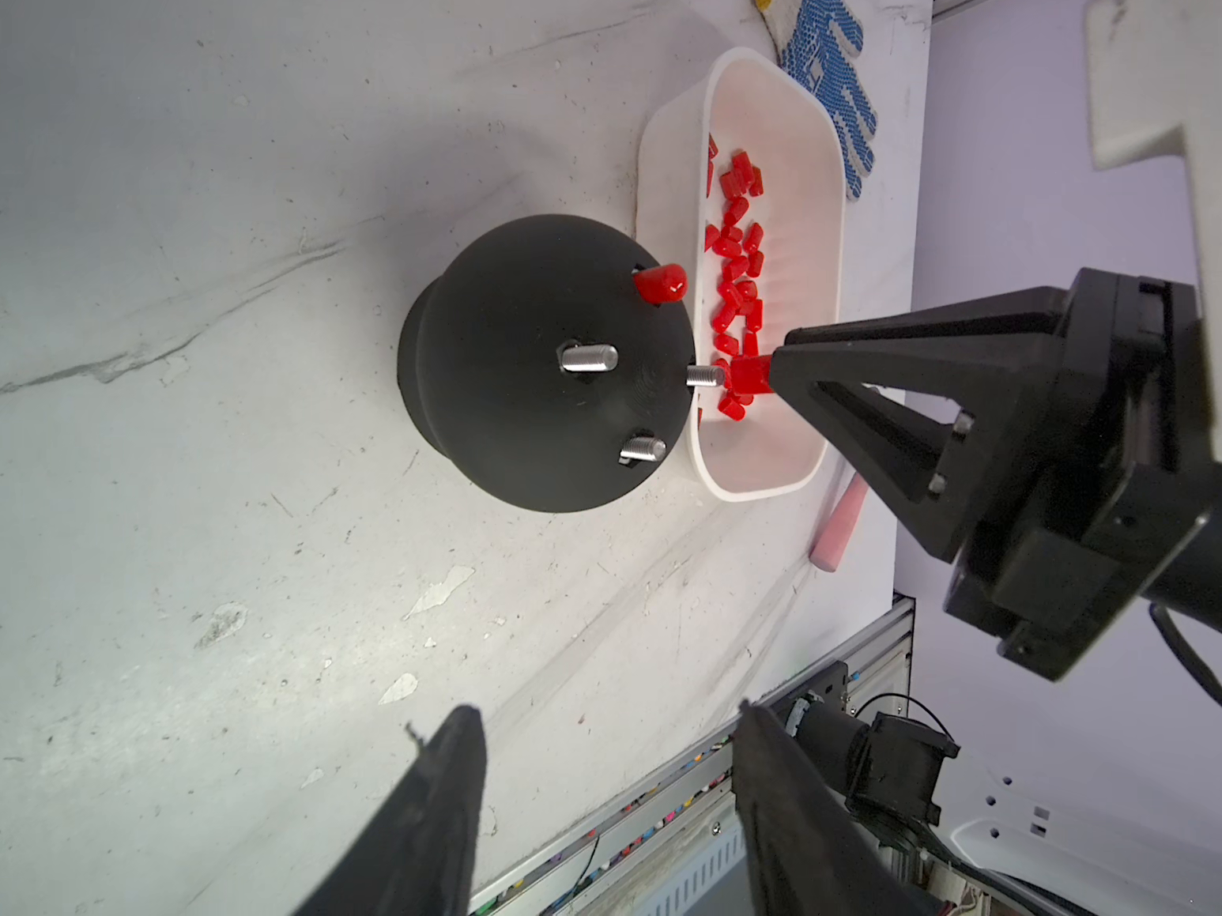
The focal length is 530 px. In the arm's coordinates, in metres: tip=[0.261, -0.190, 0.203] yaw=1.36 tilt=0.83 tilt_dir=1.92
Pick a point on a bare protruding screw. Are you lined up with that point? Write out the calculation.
Bare protruding screw: pixel (597, 357)
Going straight down, the gripper lands at: (330, 538)
Error right in the picture ≈ 0.050 m
Error up in the picture ≈ 0.069 m
Picture right, in the arm's axes = (cos(yaw), sin(yaw)) = (cos(1.36), sin(1.36)) = (0.209, 0.978)
Picture up, in the arm's axes = (-sin(yaw), cos(yaw)) = (-0.978, 0.209)
Move = error right · picture right + error up · picture up = 0.050 · (0.209, 0.978) + 0.069 · (-0.978, 0.209) = (-0.057, 0.063) m
Target = tip + move = (0.261, -0.190) + (-0.057, 0.063) = (0.204, -0.127) m
Length of the move = √((-0.057)² + 0.063²) = 0.085 m
Lined up (within 0.02 m)? 0.085 ≥ 0.02, so no
